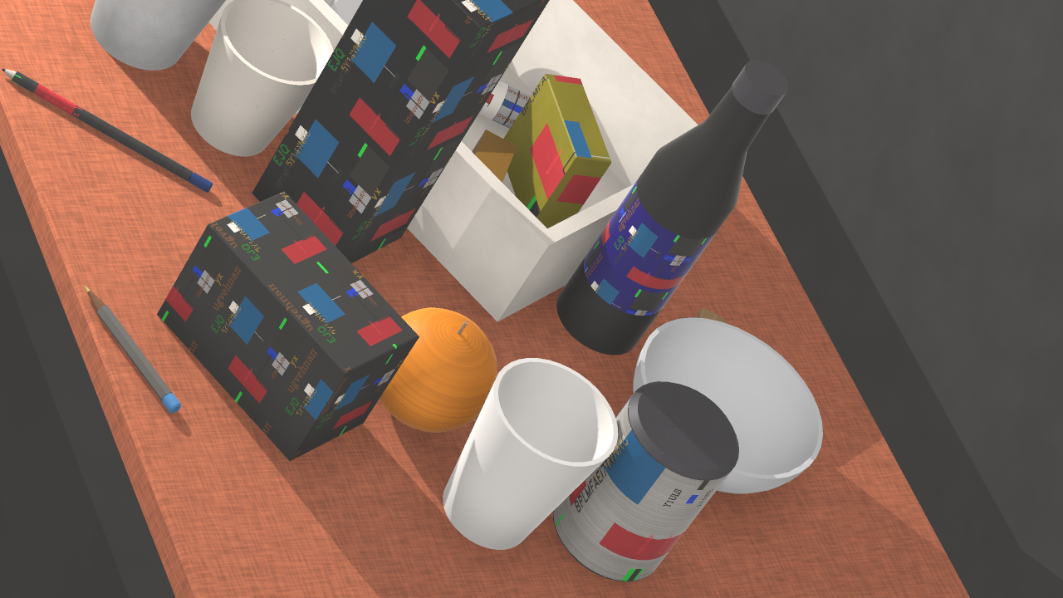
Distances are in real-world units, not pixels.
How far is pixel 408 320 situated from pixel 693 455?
0.193 metres

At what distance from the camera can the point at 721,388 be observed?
2.189 meters

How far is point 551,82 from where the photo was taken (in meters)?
2.218

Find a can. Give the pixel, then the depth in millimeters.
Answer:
[649, 482], 1983 millimeters

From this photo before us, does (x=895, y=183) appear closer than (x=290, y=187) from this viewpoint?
No

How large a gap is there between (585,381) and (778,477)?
168 millimetres

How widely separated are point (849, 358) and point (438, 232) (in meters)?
0.504

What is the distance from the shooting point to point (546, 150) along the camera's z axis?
7.255 feet

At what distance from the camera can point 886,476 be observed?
7.307ft

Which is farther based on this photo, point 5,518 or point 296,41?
point 296,41

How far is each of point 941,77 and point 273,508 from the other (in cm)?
73.7

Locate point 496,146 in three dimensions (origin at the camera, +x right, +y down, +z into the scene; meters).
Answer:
(-0.023, -0.100, 2.215)

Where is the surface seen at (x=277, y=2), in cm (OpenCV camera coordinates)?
(-16.1, -18.8, 214.1)

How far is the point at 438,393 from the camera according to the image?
2.010 meters

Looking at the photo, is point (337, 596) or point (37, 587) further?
point (337, 596)

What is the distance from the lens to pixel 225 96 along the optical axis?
6.932 ft

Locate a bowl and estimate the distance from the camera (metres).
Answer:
(743, 393), 2.189 metres

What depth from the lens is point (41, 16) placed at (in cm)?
215.5

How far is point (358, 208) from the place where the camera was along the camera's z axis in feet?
6.826
